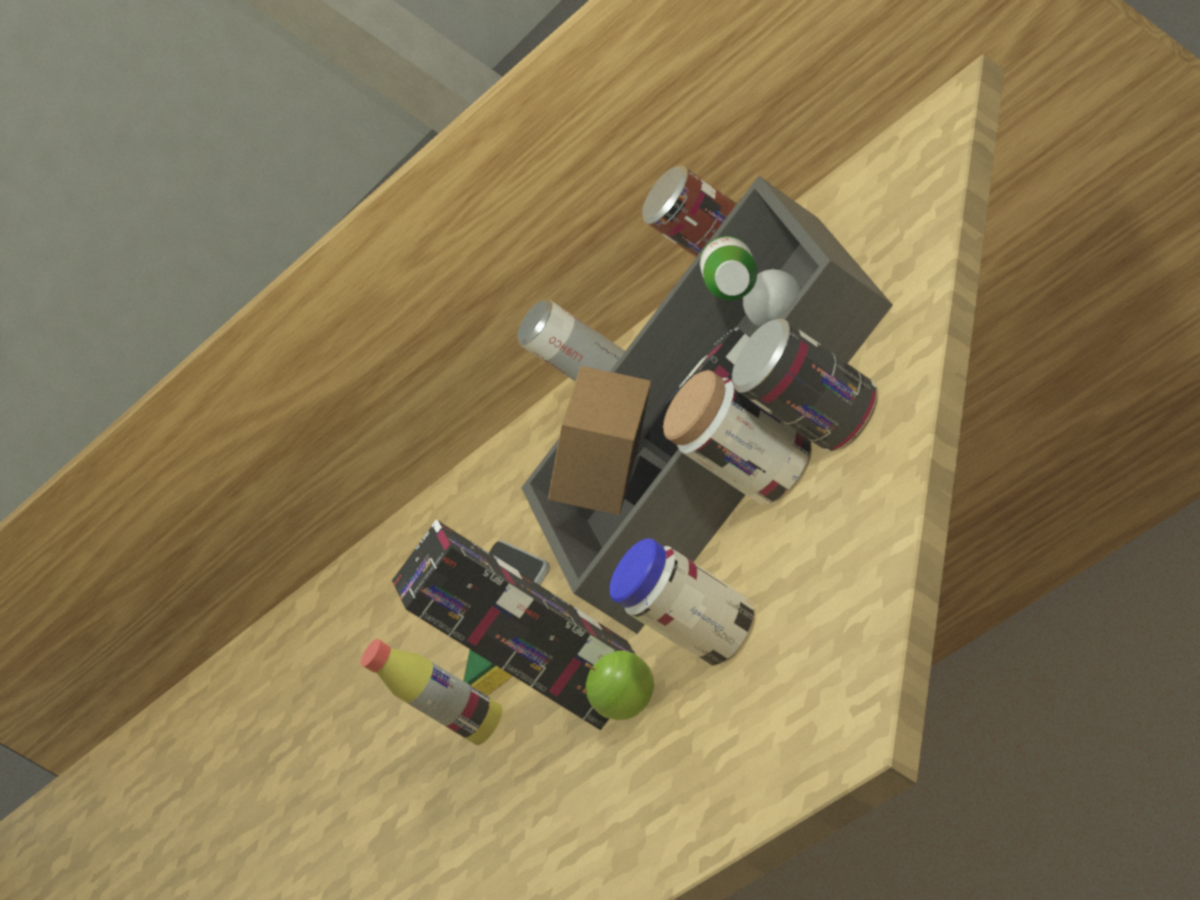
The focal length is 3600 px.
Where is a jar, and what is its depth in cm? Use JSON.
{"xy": [736, 438], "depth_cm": 313.8}
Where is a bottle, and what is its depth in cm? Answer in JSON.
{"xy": [434, 691], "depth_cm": 339.1}
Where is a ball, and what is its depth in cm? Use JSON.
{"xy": [770, 296], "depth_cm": 331.8}
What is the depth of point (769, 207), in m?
3.419
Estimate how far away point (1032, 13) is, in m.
3.532
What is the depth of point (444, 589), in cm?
314.8
